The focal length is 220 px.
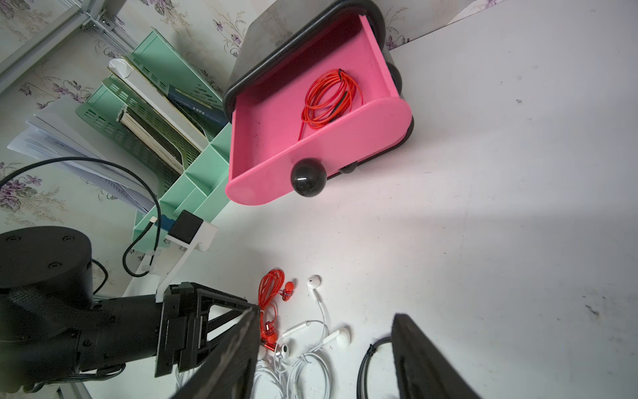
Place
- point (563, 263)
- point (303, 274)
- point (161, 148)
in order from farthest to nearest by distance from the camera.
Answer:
point (161, 148) → point (303, 274) → point (563, 263)

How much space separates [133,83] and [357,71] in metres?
0.464

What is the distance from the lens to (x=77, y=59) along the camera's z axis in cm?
56.2

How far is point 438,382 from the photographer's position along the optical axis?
0.200 ft

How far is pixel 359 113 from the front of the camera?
165 millimetres

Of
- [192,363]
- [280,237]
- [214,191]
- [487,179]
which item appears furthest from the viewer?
[214,191]

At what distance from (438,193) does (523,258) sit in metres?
0.094

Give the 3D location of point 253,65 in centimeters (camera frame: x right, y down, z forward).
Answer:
(-7.1, -13.1, 23.7)

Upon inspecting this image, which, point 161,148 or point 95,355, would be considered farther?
point 161,148

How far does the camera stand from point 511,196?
22.1cm

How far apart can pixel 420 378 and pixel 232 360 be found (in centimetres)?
6.1

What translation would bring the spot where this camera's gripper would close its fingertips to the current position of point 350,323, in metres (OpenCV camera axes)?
(0.032, 0.077, 0.149)

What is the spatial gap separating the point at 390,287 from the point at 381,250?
39mm

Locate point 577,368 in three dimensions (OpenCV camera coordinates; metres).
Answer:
(0.176, 0.109, 0.153)

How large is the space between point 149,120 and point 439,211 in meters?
0.632

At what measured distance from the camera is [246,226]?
42.8 centimetres

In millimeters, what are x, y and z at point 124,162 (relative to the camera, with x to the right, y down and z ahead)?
(-423, -71, 480)

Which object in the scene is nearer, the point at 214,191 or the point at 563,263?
the point at 563,263

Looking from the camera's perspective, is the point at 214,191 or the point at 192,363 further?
the point at 214,191

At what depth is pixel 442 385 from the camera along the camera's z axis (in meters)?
0.059

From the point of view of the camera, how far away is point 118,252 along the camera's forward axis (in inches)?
24.07

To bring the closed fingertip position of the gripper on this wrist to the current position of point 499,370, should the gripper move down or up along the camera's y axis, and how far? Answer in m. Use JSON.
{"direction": "down", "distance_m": 0.073}

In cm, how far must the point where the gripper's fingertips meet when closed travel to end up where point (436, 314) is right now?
16.3

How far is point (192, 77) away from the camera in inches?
23.31

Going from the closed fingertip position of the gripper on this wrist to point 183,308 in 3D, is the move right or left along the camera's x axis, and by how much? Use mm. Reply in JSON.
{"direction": "left", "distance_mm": 141}

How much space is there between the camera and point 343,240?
0.981ft

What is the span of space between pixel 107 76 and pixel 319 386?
846 mm
